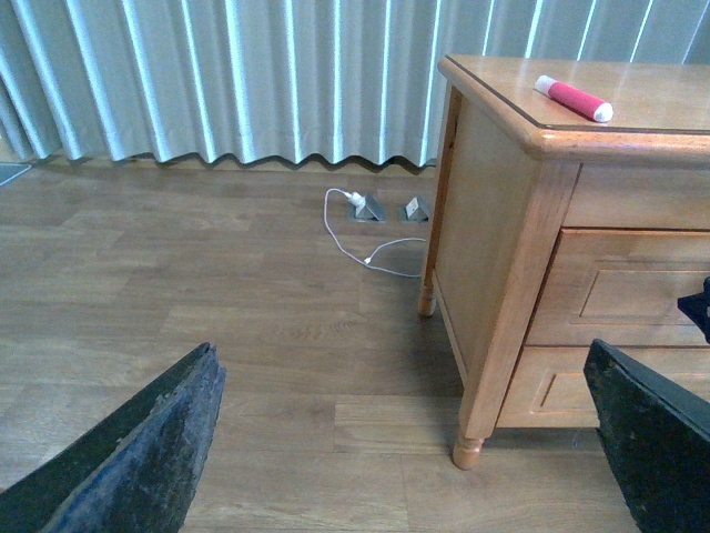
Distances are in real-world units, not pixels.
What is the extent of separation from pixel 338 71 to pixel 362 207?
49.3cm

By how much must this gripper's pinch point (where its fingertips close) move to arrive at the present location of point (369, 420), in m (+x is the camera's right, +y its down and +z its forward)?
(0.017, 0.226, 0.641)

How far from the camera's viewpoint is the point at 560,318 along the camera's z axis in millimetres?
484

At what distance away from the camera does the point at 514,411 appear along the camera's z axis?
0.575 meters

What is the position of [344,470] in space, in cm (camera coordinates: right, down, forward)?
(-1.5, 29.7, 66.4)

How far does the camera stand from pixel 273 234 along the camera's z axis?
4.164 ft

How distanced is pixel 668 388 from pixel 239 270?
1.089 m

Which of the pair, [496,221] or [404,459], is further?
[404,459]

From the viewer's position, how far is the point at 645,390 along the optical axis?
0.270ft

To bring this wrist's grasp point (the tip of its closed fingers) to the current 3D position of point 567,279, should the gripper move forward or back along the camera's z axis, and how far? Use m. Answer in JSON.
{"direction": "forward", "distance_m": 0.353}

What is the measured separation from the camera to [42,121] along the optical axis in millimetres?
1609

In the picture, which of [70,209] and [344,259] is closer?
[344,259]

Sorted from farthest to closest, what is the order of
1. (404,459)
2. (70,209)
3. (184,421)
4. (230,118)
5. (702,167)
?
1. (230,118)
2. (70,209)
3. (404,459)
4. (702,167)
5. (184,421)

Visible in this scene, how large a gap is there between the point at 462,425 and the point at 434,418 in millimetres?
130

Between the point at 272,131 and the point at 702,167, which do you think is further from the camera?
the point at 272,131

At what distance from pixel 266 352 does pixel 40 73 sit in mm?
1344

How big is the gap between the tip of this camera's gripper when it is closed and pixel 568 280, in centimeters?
41.3

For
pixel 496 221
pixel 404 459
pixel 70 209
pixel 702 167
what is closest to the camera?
pixel 702 167

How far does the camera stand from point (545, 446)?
69.8 centimetres

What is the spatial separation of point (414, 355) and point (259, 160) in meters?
1.154

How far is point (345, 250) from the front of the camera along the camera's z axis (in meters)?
1.209

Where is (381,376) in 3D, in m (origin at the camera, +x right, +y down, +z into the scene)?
(0.049, 0.194, 0.826)

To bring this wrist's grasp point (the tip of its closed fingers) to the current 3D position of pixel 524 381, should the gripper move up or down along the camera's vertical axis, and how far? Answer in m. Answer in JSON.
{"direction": "down", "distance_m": 0.112}

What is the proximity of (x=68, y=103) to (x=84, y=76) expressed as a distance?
0.135 m

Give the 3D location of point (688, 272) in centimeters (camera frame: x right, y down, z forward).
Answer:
(34.5, 0.0, 45.3)

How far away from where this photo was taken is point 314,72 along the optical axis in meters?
1.519

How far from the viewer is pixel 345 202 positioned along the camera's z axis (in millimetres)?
1471
